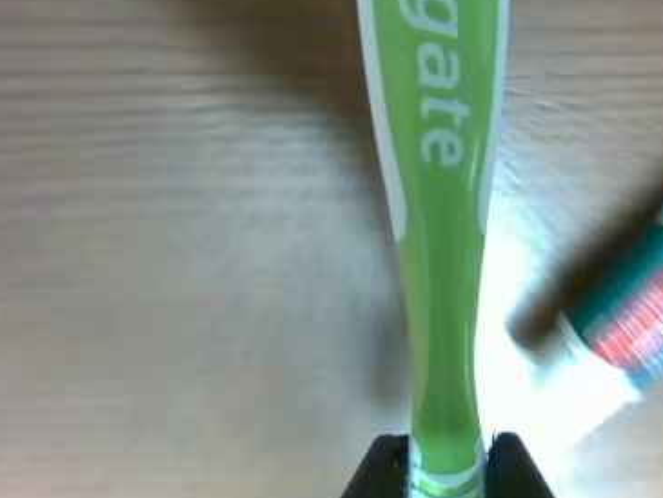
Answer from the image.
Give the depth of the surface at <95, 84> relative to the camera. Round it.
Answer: 5 inches.
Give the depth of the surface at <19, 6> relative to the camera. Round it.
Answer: 4 inches.
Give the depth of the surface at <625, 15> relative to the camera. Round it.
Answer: 4 inches.
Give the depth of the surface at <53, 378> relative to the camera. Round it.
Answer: 6 inches.
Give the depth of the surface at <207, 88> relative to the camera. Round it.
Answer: 5 inches.
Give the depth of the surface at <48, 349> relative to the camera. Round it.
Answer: 6 inches.
